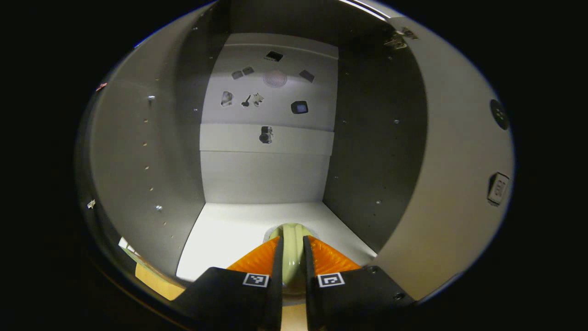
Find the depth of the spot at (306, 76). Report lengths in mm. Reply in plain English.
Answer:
Close to 331 mm.
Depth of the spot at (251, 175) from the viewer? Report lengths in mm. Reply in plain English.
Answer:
Looks like 368 mm.
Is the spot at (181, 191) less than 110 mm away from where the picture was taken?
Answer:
No.
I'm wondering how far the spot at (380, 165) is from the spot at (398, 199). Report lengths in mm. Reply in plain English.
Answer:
That's roughly 77 mm.
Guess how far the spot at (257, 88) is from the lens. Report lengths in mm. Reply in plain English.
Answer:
Around 314 mm.
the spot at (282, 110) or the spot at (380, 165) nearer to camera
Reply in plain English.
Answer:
The closer one is the spot at (380, 165).
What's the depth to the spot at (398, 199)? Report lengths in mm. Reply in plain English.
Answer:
Roughly 179 mm from the viewpoint.
